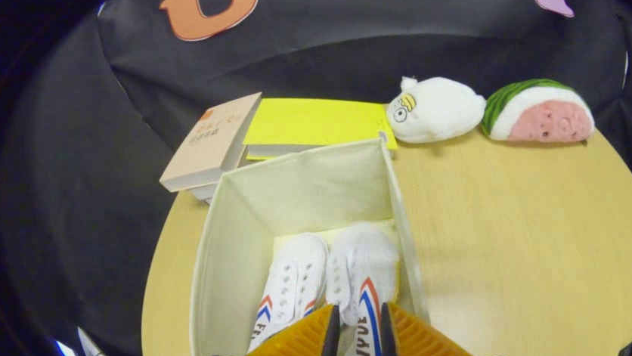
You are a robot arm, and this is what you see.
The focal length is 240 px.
Question: What's the straight distance from the spot at (413,220) over to the spot at (171,196) (cm)? Number only.
Answer: 78.9

Question: Which sits further from the lens, the spot at (171,196) or the spot at (328,181)?
Answer: spot at (171,196)

Question: camera to the spot at (444,255) longer than camera to the spot at (413,220)? Yes or no?
Answer: No

Question: Please compute the straight-line distance between the spot at (328,181) and the spot at (202,277). [cm] Number only.
Answer: 17.7

Question: What is the depth value of the spot at (450,231) (cm)? Number only.
Answer: 29.7

Question: Next, the distance between the spot at (444,255) and the spot at (227,353). [cm] Number only.
Answer: 29.9

Question: Give me the depth of the spot at (202,277). [cm] Number only.
Answer: 19.0

